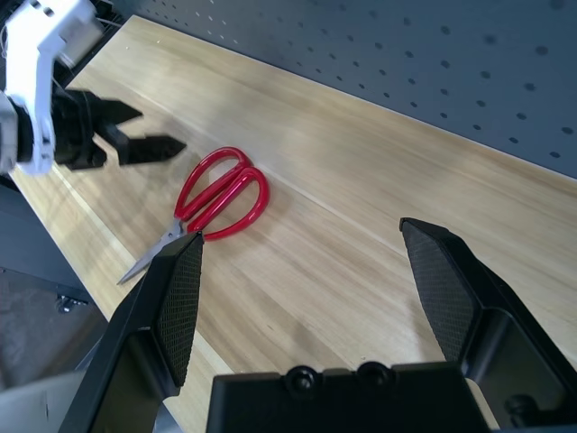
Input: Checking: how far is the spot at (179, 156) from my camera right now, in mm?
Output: The camera is 378 mm from the spot at (179, 156).
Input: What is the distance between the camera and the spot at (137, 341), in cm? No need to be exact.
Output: The camera is 8 cm from the spot at (137, 341).
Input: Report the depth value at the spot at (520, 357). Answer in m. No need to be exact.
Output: 0.07 m or so.
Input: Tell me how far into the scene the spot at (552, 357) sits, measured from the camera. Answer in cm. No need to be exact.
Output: Estimated at 7 cm.
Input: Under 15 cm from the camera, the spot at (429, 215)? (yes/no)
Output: No.
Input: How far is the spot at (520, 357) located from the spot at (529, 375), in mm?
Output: Around 4 mm, point to point.
